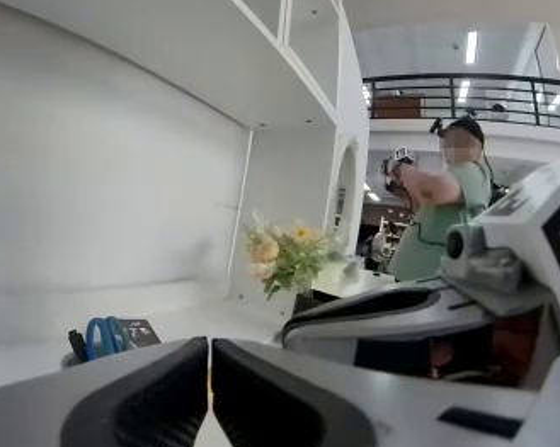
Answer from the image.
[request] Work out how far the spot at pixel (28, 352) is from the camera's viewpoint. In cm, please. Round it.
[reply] 24
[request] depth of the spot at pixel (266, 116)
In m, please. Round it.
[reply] 0.61
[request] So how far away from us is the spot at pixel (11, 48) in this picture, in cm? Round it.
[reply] 19
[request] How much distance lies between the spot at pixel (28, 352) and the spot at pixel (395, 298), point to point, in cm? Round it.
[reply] 46
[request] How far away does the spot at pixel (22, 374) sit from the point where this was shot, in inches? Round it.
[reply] 8
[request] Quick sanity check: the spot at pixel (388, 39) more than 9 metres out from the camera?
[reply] no
